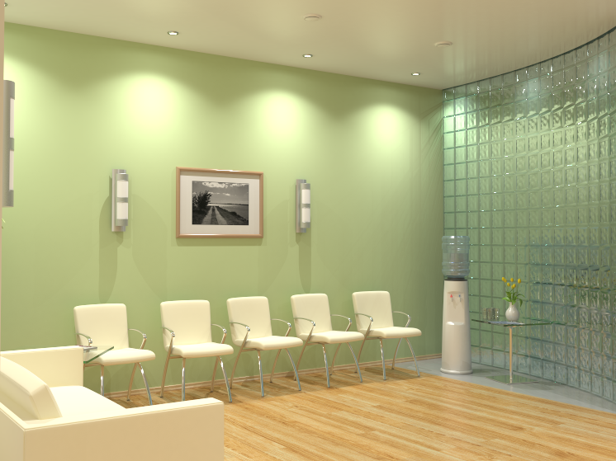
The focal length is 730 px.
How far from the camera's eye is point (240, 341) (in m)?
7.10

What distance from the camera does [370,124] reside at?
8567 mm

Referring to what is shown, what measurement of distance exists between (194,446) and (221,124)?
472 cm

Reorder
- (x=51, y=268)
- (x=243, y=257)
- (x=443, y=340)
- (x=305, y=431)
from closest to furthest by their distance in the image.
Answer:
(x=305, y=431)
(x=51, y=268)
(x=243, y=257)
(x=443, y=340)

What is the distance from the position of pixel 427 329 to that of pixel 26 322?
4792mm

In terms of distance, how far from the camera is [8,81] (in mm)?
2733

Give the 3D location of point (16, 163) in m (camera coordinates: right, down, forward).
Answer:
(-2.53, -0.58, 6.26)

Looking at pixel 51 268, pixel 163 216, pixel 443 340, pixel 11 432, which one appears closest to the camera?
pixel 11 432

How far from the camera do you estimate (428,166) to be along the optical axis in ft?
29.9

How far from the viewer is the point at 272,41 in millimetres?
6930

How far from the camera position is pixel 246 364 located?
298 inches

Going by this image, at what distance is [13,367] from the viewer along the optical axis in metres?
3.30

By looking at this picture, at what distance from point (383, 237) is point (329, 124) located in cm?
149

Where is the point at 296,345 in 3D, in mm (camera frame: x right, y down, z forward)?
(-116, 1101, 7051)

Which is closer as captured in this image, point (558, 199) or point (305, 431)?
point (305, 431)

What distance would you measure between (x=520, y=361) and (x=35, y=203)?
5.33 m

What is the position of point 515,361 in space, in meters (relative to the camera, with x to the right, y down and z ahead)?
(2.29, 1.45, 8.20)

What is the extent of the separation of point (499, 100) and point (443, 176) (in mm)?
1242

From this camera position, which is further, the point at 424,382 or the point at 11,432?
the point at 424,382

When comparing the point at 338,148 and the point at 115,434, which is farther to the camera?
the point at 338,148

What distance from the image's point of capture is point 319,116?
321 inches

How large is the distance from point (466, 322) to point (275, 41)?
366cm

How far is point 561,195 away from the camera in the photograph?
24.7 feet
